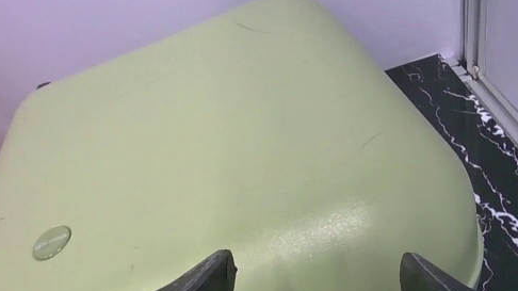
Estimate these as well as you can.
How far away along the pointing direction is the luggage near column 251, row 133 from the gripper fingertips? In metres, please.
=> 0.143 meters
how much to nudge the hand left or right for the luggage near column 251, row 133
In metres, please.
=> 0.044 meters to the left
